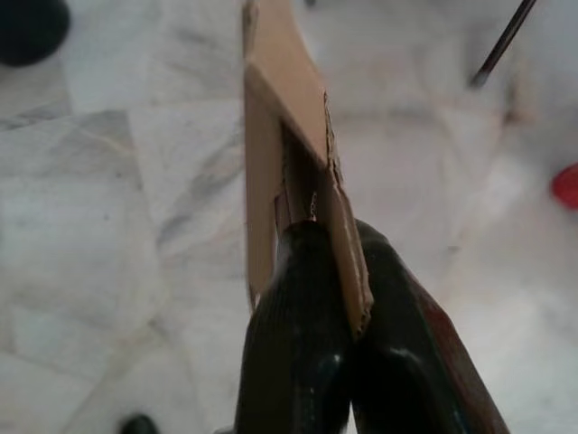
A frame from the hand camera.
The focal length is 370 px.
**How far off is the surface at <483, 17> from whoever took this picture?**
82.5 cm

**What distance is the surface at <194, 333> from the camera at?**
68.7 cm

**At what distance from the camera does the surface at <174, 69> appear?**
84.4 cm

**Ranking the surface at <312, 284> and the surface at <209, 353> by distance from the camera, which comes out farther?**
The surface at <209, 353>

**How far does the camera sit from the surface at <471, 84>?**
79.6 cm

